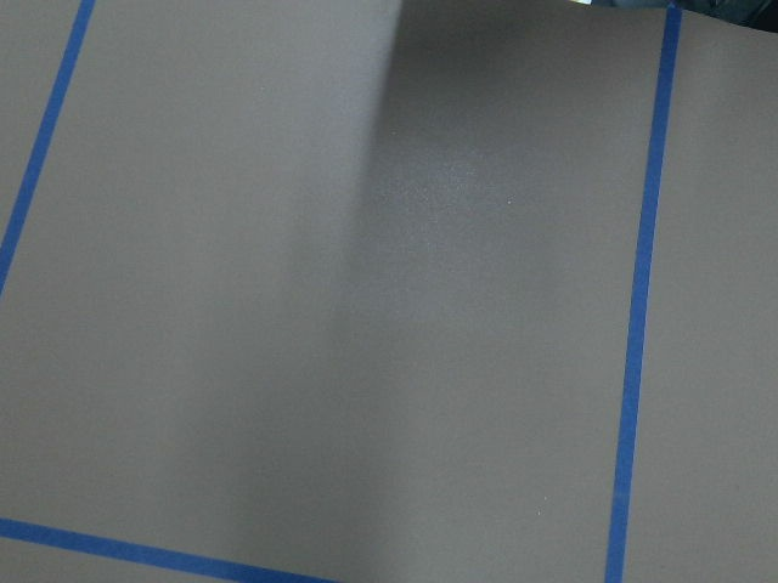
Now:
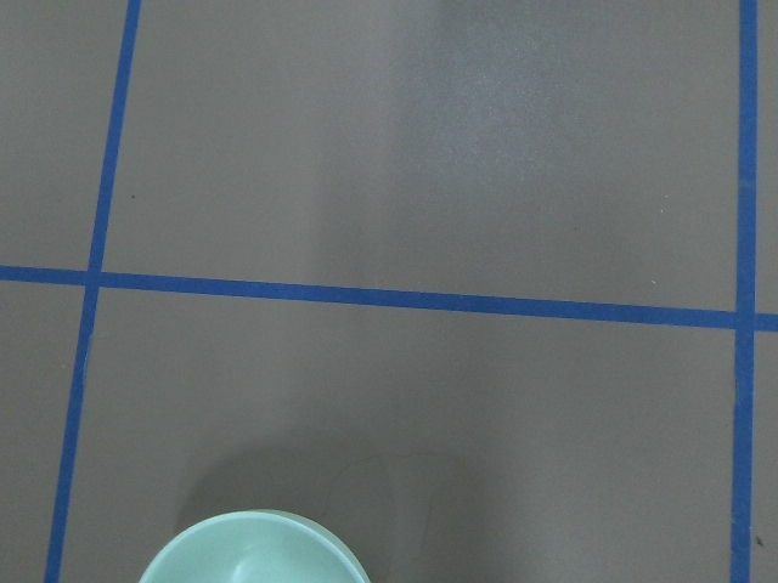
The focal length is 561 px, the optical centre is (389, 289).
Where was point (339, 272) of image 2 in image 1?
[204, 538]
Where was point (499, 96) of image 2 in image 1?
[394, 366]
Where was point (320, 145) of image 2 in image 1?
[203, 391]
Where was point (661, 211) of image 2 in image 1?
[539, 511]
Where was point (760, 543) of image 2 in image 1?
out of view
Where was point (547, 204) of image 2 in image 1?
[429, 489]
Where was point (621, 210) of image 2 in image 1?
[501, 505]
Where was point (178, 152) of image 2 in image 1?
[45, 376]
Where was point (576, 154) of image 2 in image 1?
[464, 439]
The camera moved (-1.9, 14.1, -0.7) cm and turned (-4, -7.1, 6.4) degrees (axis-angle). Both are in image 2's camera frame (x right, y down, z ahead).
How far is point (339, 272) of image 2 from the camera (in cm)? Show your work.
Match in image 1: (204, 538)
Lens distortion: small
Without the rotation = (204, 538) rotated by (4, 7.1, -6.4) degrees = (307, 500)
Disparity in y = 500 − 272 = 228 px
Pixels from centre = 500 − 289 = 211 px
Depth = (focal length × move down − pixels from centre × move ahead) ÷ disparity = (561 × 14.1 − 211 × (-0.7)) ÷ 228 = (7910.1 − (-147.7)) ÷ 228 = 8057.8 ÷ 228 = 35.3 cm
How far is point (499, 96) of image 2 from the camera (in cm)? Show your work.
Match in image 1: (394, 366)
Lens distortion: small
Without the rotation = (394, 366) rotated by (4, 7.1, -6.4) degrees = (470, 322)
Disparity in y = 322 − 96 = 226 px
Pixels from centre = 322 − 289 = 33 px
Depth = (focal length × move down − pixels from centre × move ahead) ÷ disparity = (561 × 14.1 − 33 × (-0.7)) ÷ 226 = (7910.1 − (-23.1)) ÷ 226 = 7933.2 ÷ 226 = 35.1 cm
